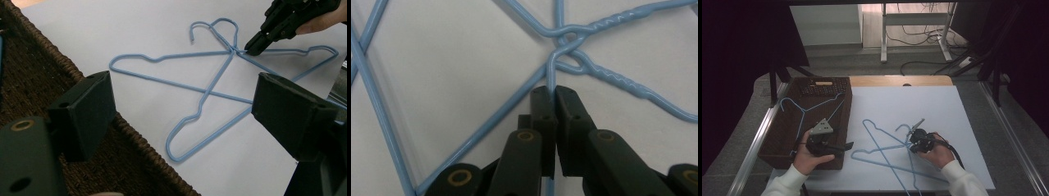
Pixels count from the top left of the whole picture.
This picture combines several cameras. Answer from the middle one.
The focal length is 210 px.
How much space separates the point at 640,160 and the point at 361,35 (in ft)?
0.483

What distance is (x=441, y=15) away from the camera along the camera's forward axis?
0.116m

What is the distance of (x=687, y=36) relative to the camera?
0.348 feet

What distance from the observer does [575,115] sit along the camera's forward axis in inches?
2.78

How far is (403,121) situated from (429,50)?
0.043m

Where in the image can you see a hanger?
(597, 24)

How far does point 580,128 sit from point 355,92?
12.6 centimetres

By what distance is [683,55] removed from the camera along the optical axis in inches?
4.18

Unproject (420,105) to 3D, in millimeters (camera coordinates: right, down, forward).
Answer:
(-58, 4, 117)

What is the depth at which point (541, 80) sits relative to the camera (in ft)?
0.366

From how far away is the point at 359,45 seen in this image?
11.9 cm

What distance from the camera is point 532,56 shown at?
0.368 ft

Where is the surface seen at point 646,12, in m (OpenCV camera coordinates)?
(0.064, -0.045, 0.105)

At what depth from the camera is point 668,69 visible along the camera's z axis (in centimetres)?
10.7
